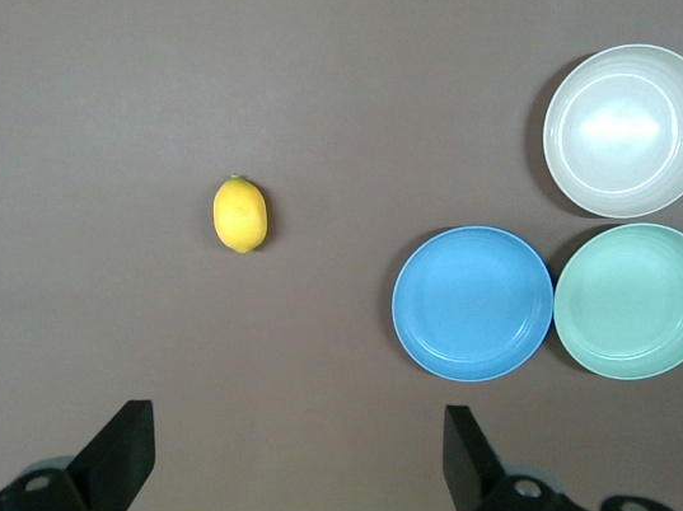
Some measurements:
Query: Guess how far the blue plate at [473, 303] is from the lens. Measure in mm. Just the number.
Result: 630
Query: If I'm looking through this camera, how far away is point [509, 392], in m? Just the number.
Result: 0.655
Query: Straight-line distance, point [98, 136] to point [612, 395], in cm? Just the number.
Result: 73.8
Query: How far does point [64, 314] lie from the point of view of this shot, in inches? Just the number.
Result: 25.3
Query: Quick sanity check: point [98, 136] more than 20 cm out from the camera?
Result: yes
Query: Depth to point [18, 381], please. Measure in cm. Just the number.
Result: 66.0
